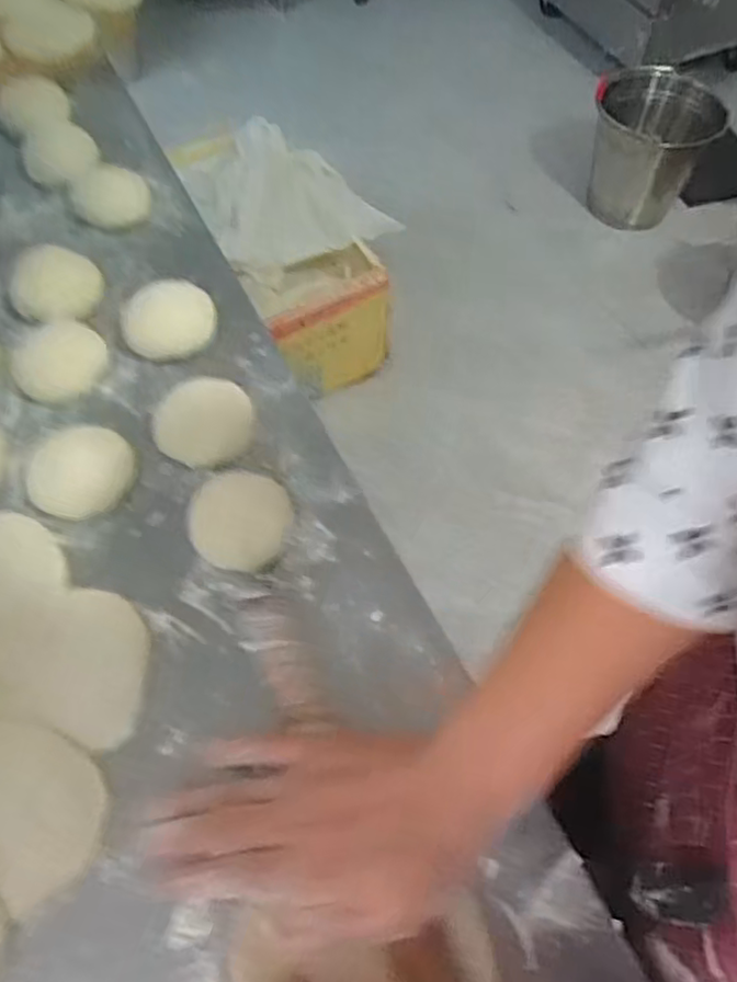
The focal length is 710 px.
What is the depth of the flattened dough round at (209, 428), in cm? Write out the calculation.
Opposite edges: (151, 423), (255, 423)
Actual span ≈ 7.4 cm
Span in pixels = 255 - 151 = 104 px
Depth = focal length * actual span / span in pixels = 710 * 7.4 / 104 = 50.5 cm
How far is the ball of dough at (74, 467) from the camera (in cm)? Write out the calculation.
Opposite edges: (25, 473), (136, 473)
Actual span ≈ 7.5 cm
Span in pixels = 136 - 25 = 111 px
Depth = focal length * actual span / span in pixels = 710 * 7.5 / 111 = 48.0 cm
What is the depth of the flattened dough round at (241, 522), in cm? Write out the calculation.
Opposite edges: (187, 520), (294, 520)
Actual span ≈ 6.8 cm
Span in pixels = 294 - 187 = 107 px
Depth = focal length * actual span / span in pixels = 710 * 6.8 / 107 = 45.1 cm
